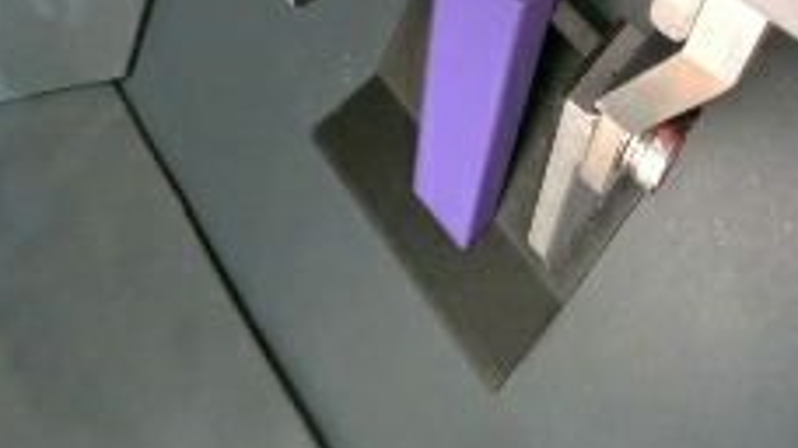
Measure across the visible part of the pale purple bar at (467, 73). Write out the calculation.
Real size ≈ 3.5 cm
Edge pixels: (428, 62), (525, 89)
Size in the image = sqrt((525 - 428)^2 + (89 - 62)^2) = 101 px
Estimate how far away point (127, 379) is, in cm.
32.6
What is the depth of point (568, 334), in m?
0.23
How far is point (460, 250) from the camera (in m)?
0.23
